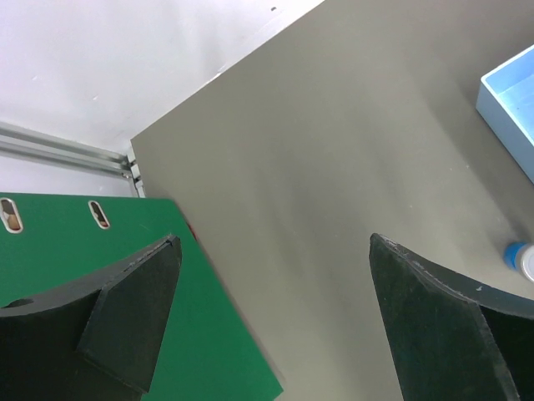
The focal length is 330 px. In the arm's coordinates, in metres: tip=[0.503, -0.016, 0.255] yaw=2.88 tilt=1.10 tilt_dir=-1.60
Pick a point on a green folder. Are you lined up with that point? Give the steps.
Green folder: at (218, 335)
Spot straight below the gripper: (364, 253)
Offset right in the picture ≈ -0.150 m
Offset up in the picture ≈ -0.087 m
Picture right, in the arm's axes = (cos(yaw), sin(yaw)) = (cos(2.88), sin(2.88)) = (-0.966, 0.259)
Picture up, in the arm's axes = (-sin(yaw), cos(yaw)) = (-0.259, -0.966)
Move = offset right × picture right + offset up × picture up = -0.150 × (-0.966, 0.259) + (-0.087) × (-0.259, -0.966) = (0.167, 0.045) m
Target = tip + move = (0.503, -0.016) + (0.167, 0.045) = (0.670, 0.029) m
Distance to move = √(0.167² + 0.045²) = 0.173 m
Lined up (within 0.02 m)? 0.173 ≥ 0.02, so no
